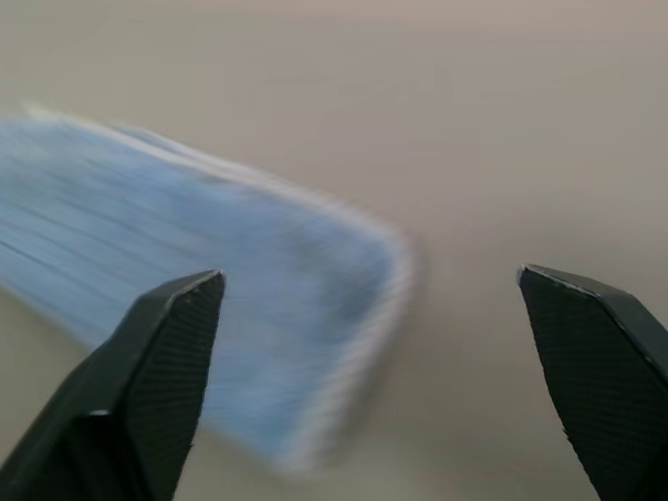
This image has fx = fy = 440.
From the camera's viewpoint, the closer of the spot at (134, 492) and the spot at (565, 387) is the spot at (134, 492).
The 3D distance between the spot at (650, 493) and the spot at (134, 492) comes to 3 in.
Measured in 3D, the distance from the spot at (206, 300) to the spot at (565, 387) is 3 in.
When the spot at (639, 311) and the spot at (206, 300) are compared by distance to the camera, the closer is the spot at (639, 311).
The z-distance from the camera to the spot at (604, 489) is 3 in.
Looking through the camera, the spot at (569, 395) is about 3 in away.
